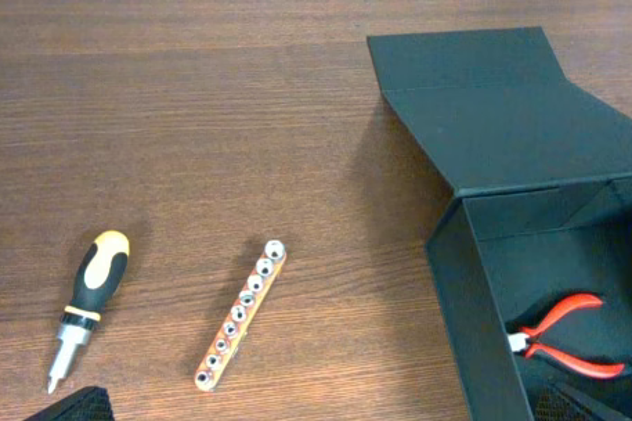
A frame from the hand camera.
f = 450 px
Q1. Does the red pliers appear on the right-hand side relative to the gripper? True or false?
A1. True

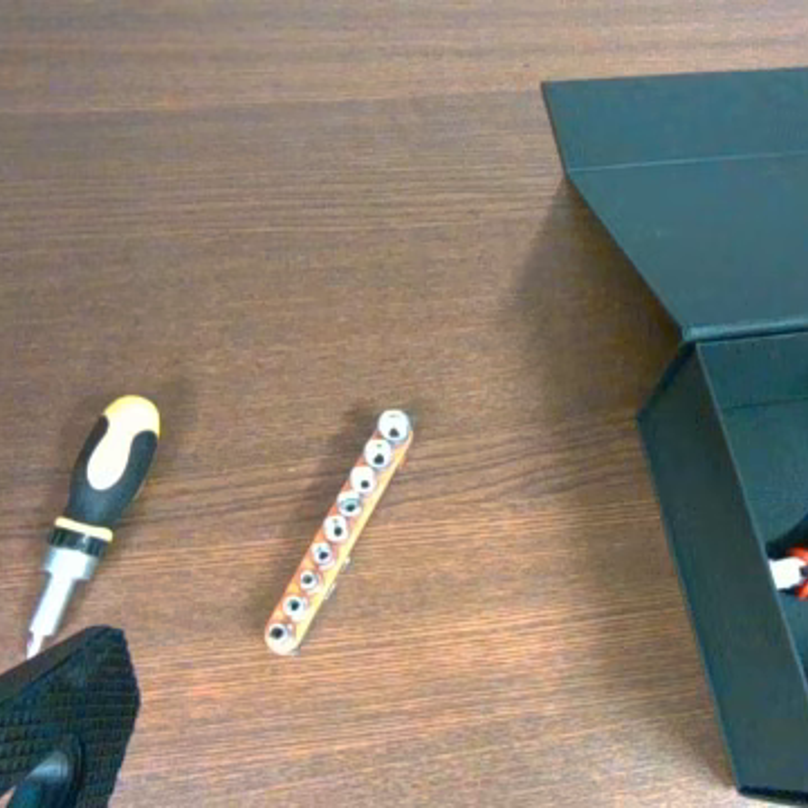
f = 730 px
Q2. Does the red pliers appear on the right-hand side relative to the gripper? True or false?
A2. True

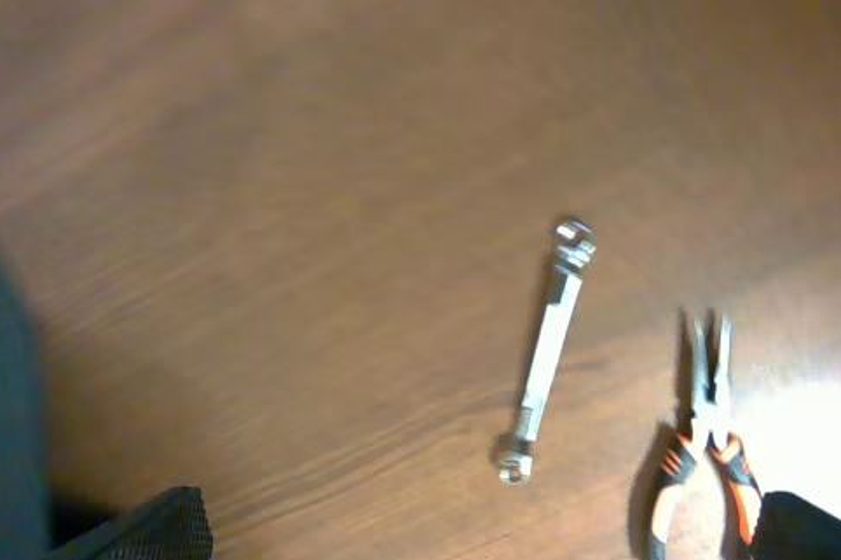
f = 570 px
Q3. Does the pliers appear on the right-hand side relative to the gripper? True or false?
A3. True

